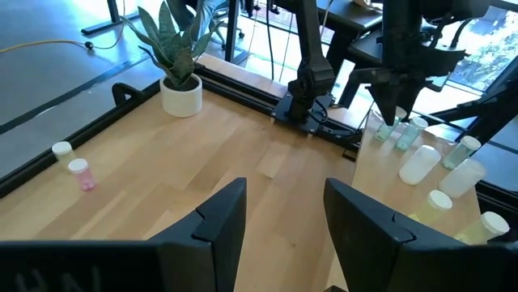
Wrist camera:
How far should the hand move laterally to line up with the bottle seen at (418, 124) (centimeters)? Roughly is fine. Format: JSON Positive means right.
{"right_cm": 26}
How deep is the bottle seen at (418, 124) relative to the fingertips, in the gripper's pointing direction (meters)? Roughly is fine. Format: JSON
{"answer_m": 0.34}
